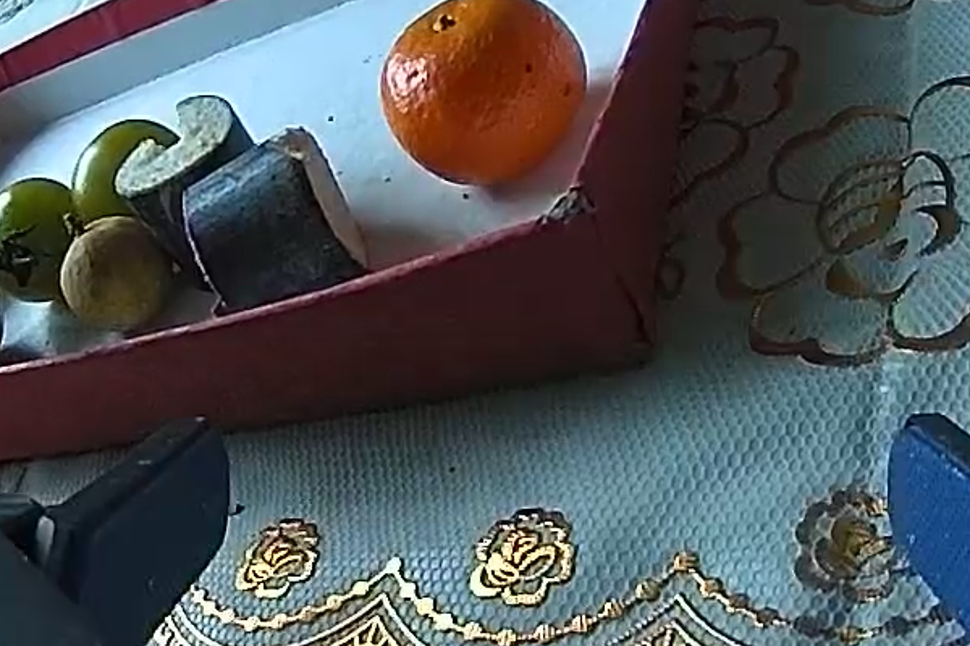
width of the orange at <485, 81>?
My estimate is 40 millimetres.
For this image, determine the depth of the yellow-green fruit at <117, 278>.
About 278 millimetres from the camera.
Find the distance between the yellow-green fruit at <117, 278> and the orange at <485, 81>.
About 106 millimetres.
